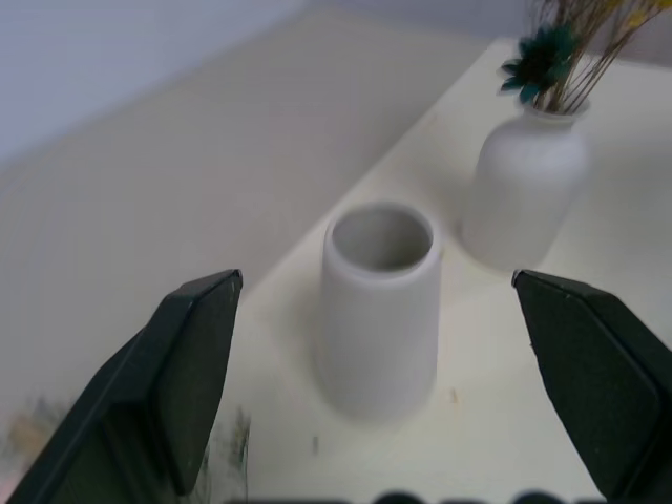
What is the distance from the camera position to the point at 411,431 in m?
0.269

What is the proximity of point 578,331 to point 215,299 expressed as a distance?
0.233ft

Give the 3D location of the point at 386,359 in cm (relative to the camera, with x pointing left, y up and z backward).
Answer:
(-2.7, -5.7, -22.3)

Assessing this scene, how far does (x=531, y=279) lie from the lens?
0.095 m

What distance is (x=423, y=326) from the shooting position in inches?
8.63

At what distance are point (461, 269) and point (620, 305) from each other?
28.6cm

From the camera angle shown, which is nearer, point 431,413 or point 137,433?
point 137,433

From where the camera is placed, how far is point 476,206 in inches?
12.77

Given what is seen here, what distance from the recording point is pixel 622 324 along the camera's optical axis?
0.231 ft

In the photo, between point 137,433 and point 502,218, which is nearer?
point 137,433

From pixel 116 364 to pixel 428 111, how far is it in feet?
1.705

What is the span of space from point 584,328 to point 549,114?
0.233m

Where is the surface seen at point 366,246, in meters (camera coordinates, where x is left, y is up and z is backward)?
(-0.016, 0.004, -0.222)

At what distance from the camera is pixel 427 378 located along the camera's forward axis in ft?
0.881

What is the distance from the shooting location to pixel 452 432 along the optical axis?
0.266m

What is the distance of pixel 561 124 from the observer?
0.866ft

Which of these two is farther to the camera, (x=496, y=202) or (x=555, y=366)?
(x=496, y=202)

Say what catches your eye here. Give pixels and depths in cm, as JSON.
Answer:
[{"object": "cone vase", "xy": [378, 310], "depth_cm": 19.3}]
